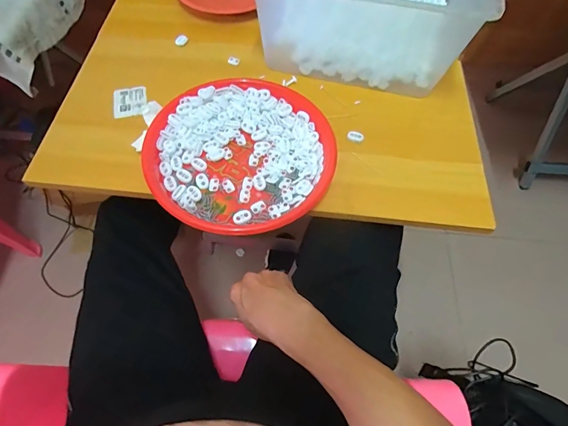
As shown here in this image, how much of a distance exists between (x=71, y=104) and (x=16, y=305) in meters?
0.609

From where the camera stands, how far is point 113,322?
1.587 feet

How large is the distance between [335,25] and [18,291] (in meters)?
0.920

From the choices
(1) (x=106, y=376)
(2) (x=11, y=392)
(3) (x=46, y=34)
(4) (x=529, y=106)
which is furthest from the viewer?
(4) (x=529, y=106)

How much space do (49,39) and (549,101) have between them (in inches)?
44.60

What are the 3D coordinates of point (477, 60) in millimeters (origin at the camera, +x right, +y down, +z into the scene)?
(636, -509, 1236)

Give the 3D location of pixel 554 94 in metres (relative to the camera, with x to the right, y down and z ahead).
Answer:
(0.651, -0.289, 0.920)

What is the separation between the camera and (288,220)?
0.401 metres

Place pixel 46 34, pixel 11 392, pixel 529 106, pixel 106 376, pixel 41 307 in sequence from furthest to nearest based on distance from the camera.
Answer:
pixel 529 106 → pixel 41 307 → pixel 46 34 → pixel 106 376 → pixel 11 392

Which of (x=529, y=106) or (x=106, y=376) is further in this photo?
(x=529, y=106)

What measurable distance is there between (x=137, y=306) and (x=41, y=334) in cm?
51.1

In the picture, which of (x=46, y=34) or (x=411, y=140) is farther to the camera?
(x=46, y=34)

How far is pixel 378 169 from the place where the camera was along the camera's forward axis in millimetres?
480

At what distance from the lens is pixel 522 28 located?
3.738ft

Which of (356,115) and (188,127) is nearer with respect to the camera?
(188,127)

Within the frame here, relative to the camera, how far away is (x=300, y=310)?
0.350 meters

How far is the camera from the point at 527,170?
0.980 m

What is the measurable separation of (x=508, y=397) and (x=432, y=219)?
0.241m

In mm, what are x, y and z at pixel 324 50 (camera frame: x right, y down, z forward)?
(60, -247, 546)

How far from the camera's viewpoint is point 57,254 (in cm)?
87.9

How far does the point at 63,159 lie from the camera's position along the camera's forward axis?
0.472 m

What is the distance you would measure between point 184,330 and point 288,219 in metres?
0.255

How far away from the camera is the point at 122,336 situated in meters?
0.481
